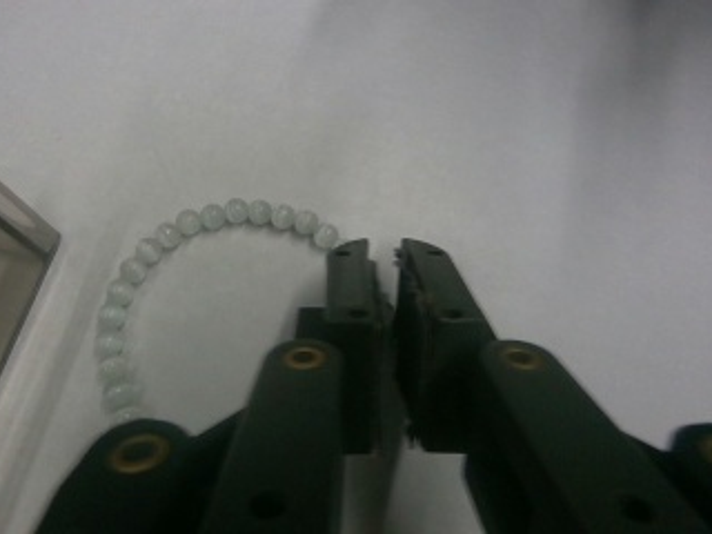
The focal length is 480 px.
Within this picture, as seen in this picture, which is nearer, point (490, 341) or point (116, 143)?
point (490, 341)

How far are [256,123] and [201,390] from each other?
70mm

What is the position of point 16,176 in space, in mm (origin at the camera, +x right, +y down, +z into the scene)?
(-85, -23, 117)

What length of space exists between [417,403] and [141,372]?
60mm

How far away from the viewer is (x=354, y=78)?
0.134 metres

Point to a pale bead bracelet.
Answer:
[201,228]

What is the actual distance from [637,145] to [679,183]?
14 mm

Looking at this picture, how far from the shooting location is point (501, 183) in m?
0.124

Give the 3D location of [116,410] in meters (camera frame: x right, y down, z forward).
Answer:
(-0.050, 0.030, 0.097)

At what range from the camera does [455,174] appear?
12.4cm

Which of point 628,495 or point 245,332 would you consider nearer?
point 628,495

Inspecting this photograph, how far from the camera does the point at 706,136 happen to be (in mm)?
133

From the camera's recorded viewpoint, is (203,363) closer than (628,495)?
No

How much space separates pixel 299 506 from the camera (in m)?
0.045

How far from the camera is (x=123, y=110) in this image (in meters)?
0.126

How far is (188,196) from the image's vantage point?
0.117 meters

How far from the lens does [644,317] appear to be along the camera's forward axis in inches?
4.43

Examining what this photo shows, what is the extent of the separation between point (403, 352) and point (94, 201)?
85 mm
